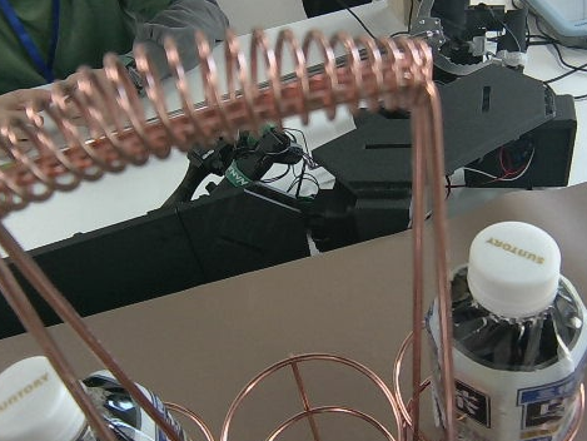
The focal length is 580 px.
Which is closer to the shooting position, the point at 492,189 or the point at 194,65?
the point at 492,189

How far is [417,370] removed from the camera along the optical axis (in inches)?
8.46

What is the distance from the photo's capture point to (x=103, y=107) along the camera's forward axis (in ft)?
0.322

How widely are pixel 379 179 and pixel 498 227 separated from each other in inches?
12.71

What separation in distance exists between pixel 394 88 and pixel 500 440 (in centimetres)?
19.4

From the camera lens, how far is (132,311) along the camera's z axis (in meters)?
0.504

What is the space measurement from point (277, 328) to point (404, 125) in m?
0.253

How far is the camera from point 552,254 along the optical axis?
196mm

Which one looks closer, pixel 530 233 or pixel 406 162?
pixel 530 233

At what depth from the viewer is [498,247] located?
20.0cm

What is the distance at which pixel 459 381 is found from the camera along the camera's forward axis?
227 millimetres

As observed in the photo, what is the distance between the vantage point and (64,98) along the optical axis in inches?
3.92

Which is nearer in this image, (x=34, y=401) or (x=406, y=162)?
(x=34, y=401)

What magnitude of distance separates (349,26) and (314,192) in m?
0.478

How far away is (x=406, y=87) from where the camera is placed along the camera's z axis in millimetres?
104

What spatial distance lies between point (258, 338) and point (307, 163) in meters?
0.300

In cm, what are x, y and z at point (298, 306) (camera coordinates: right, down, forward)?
(0.4, 6.9, 47.3)

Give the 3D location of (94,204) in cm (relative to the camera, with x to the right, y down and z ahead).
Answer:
(-26.9, -2.1, 79.2)

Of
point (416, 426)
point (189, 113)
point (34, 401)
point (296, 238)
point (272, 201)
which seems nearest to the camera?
point (189, 113)

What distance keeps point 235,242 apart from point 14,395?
364 mm

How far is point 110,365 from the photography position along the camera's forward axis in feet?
0.526

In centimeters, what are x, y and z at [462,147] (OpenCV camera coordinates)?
(15.7, -6.8, 53.6)

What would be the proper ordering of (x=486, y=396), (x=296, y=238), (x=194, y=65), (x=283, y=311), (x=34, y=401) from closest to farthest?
(x=34, y=401) < (x=486, y=396) < (x=283, y=311) < (x=296, y=238) < (x=194, y=65)
